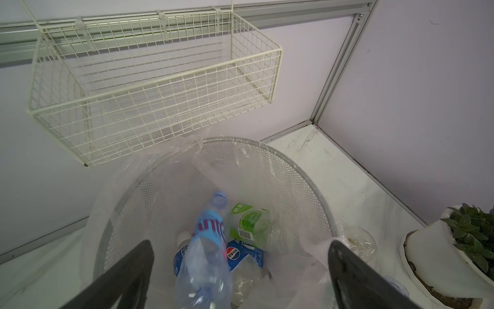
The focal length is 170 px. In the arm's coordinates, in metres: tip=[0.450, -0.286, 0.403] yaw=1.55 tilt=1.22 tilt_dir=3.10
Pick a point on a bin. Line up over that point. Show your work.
Bin: at (301, 171)
Where the gripper would land: (229, 306)
Gap right in the picture ≈ 0.094 m
Gap up in the picture ≈ 0.124 m
Picture right, in the arm's axes = (cos(yaw), sin(yaw)) = (cos(1.55), sin(1.55)) = (0.021, 1.000)
Picture up, in the arm's axes = (-sin(yaw), cos(yaw)) = (-1.000, 0.021)
Move = gap right · picture right + gap up · picture up = 0.094 · (0.021, 1.000) + 0.124 · (-1.000, 0.021) = (-0.122, 0.097) m
Target = tip + move = (0.450, -0.286) + (-0.122, 0.097) = (0.328, -0.189) m
Distance to move = √((-0.122)² + 0.097²) = 0.156 m
Lined up to begin with (within 0.02 m)? 0.156 ≥ 0.02, so no
